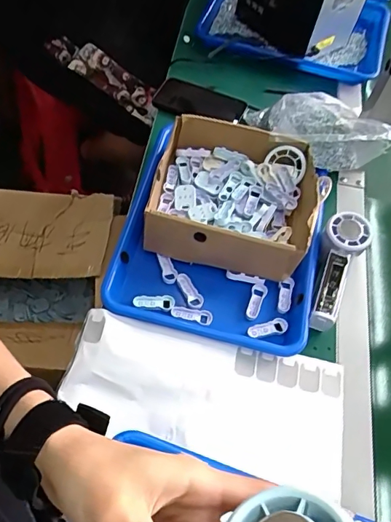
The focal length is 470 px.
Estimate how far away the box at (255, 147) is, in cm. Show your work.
Endpoints: (152, 181), (316, 217)
Actual size: about 22.6 cm
Size in pixels = sqrt((316 - 152)^2 + (217 - 181)^2) = 168 px
Depth = focal length * actual size / size in pixels = 470 * 22.6 / 168 = 63.2 cm
